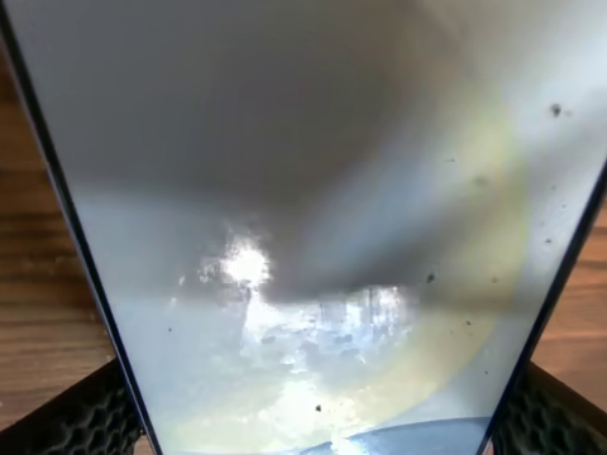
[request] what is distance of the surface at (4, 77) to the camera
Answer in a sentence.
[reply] The distance from the camera to the surface at (4, 77) is 5.6 centimetres.
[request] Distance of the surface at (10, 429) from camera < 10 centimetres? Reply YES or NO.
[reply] YES
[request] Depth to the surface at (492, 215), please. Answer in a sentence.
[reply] The surface at (492, 215) has a depth from the camera of 6.0 centimetres.
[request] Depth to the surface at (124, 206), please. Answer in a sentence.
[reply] Seen from the camera, the surface at (124, 206) lies at a depth of 5.8 centimetres.
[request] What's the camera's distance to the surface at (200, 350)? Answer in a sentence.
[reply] Along the camera's viewing axis, the surface at (200, 350) is 7.2 centimetres out.
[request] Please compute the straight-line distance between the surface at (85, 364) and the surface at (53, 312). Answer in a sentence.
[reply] The direct distance between the surface at (85, 364) and the surface at (53, 312) works out to 1.8 centimetres.
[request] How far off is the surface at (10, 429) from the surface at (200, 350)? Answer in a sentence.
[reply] The segment joining the surface at (200, 350) and the surface at (10, 429) has a length of 2.9 centimetres.
